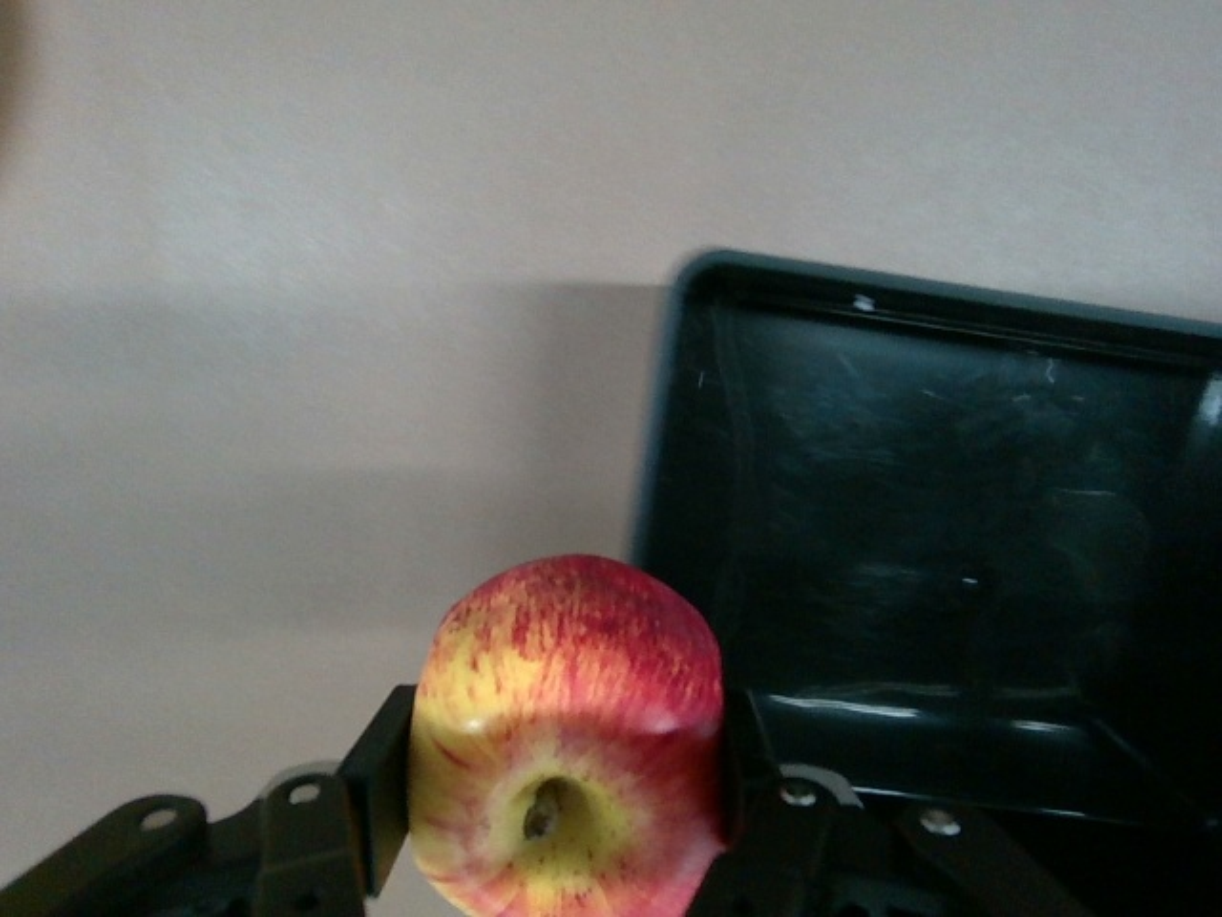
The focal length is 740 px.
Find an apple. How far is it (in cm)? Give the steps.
Pixel: (566, 744)
Edges: (411, 735), (720, 735)
Apparent span = 720 - 411 = 309 px
Real span ≈ 5.7 cm
Depth = focal length · real span / apparent span = 740 · 5.7 / 309 = 13.7 cm
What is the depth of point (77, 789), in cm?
35.5
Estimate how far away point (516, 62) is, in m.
0.277
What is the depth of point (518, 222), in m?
0.291
